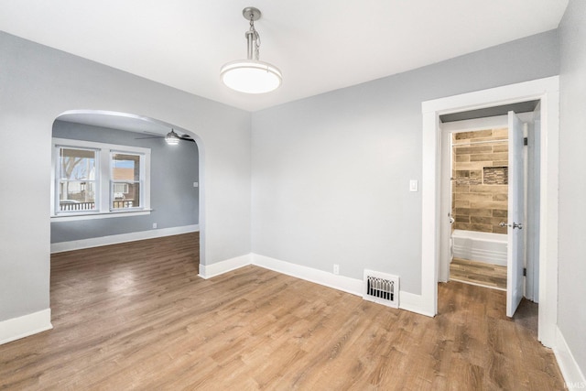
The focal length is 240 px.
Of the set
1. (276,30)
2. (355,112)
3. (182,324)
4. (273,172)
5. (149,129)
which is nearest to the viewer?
(276,30)

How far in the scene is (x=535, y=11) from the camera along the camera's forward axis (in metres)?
1.74

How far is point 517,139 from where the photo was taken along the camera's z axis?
250 cm

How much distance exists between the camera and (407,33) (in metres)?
1.98

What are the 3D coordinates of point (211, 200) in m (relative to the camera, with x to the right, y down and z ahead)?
(-1.18, 0.07, 3.56)

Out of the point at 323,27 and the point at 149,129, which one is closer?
the point at 323,27

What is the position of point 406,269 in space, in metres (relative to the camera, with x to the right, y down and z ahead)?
(1.22, 0.80, 2.62)

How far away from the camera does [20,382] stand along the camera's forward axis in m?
1.60

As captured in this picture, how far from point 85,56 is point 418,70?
132 inches

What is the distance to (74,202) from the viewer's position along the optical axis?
16.8ft

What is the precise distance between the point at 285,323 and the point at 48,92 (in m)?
3.05

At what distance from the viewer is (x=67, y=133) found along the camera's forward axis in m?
4.82

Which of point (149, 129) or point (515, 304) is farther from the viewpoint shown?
point (149, 129)

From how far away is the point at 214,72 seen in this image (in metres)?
2.71

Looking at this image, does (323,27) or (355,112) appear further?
(355,112)

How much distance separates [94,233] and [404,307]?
6039 millimetres

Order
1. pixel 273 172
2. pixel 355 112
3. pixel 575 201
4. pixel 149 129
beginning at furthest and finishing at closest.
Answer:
pixel 149 129 → pixel 273 172 → pixel 355 112 → pixel 575 201

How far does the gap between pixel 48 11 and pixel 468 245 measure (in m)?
5.92

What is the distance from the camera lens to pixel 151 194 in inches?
242

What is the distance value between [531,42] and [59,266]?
644 cm

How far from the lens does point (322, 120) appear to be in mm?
3258

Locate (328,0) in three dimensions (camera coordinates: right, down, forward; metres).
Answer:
(0.24, -1.32, 1.65)

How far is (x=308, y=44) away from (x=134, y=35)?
147 centimetres
